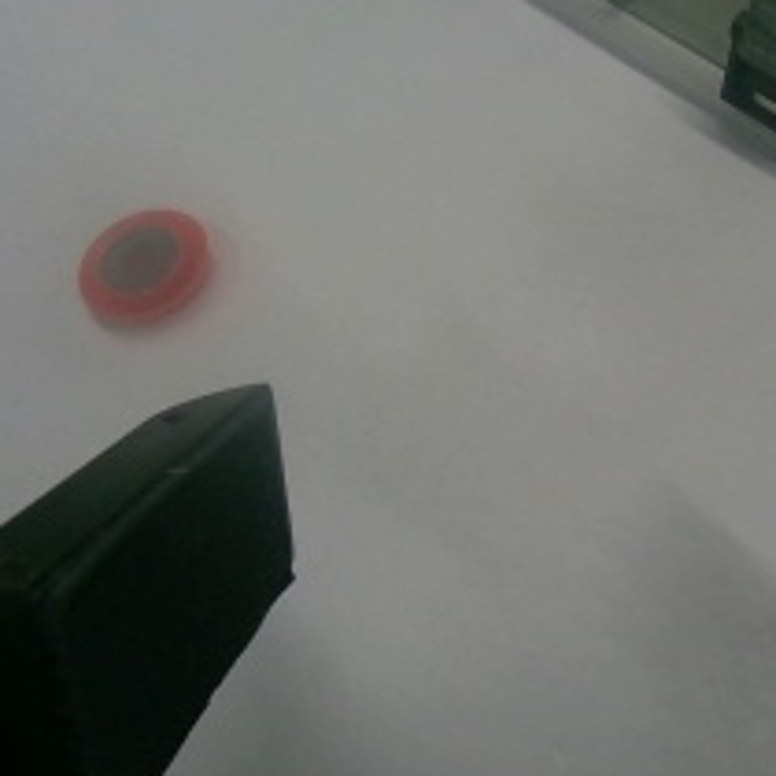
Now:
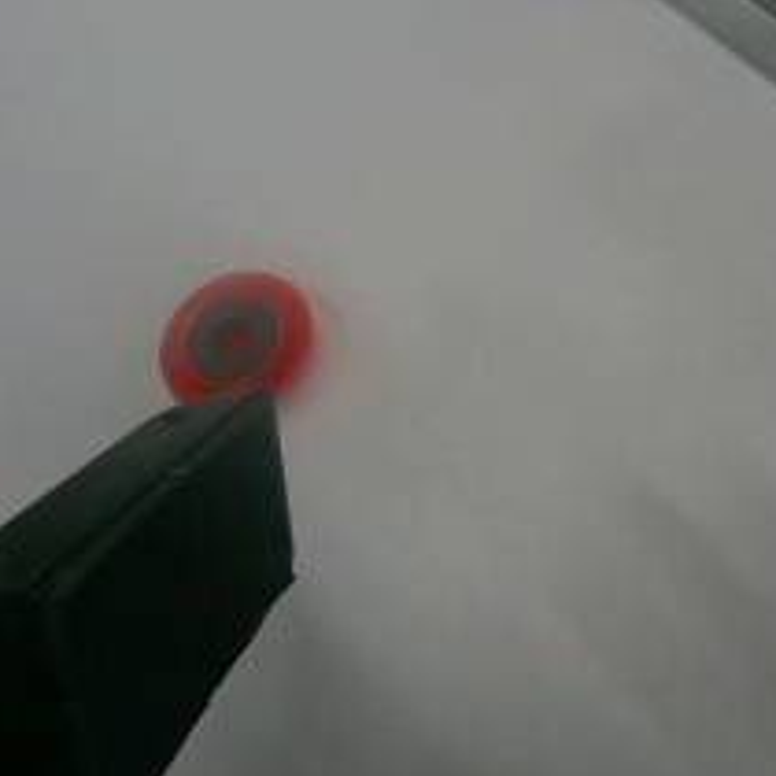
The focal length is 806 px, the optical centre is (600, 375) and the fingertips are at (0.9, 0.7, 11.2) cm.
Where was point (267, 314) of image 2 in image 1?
[172, 243]
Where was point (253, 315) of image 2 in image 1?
[159, 243]
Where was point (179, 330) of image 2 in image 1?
[96, 258]
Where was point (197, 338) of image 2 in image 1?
[111, 262]
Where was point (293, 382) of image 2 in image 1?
[193, 298]
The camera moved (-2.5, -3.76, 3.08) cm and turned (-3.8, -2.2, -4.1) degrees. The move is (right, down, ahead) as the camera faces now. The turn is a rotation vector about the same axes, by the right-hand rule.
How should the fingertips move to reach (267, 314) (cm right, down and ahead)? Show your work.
Same point in image 1: (172, 243)
Lens distortion: small
Without the rotation = (172, 243) rotated by (3.8, 2.2, 4.1) degrees = (217, 161)
Shift in y = 161 - 314 = -153 px
Pixels from centre = 161 - 375 = -214 px
Depth = (focal length × move down - pixels from centre × move ahead) / shift = (806 × (-3.76) - (-214) × 3.08) / (-153) = (-3030.56 - (-659.12)) / (-153) = -2371.44 / (-153) = 15.5 cm
Right of the camera = (x - centre x) × depth / focal length = (267 - 600) × 15.5 / 806 = -6.4 cm
Down from the camera = (y - centre y) × depth / focal length = (314 - 375) × 15.5 / 806 = -1.2 cm
From the fingertips = (right, down, depth) - fingertips = (-6.4, -1.2, 15.5) - (0.9, 0.7, 11.2) = (-7.3, -1.9, 4.3) cm
If I closed now, would that point be between the fingertips? no
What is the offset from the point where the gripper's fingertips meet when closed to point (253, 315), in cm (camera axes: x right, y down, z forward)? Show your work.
Same point in image 1: (159, 243)
Lens distortion: small
Without the rotation = (159, 243) rotated by (3.8, 2.2, 4.1) degrees = (205, 161)
Shift in y = 161 - 315 = -154 px
Pixels from centre = 161 - 375 = -214 px
Depth = (focal length × move down - pixels from centre × move ahead) / shift = (806 × (-3.76) - (-214) × 3.08) / (-154) = (-3030.56 - (-659.12)) / (-154) = -2371.44 / (-154) = 15.4 cm
Right of the camera = (x - centre x) × depth / focal length = (253 - 600) × 15.4 / 806 = -6.6 cm
Down from the camera = (y - centre y) × depth / focal length = (315 - 375) × 15.4 / 806 = -1.1 cm
From the fingertips = (right, down, depth) - fingertips = (-6.6, -1.1, 15.4) - (0.9, 0.7, 11.2) = (-7.5, -1.8, 4.2) cm
If I closed now, would that point be between the fingertips? no
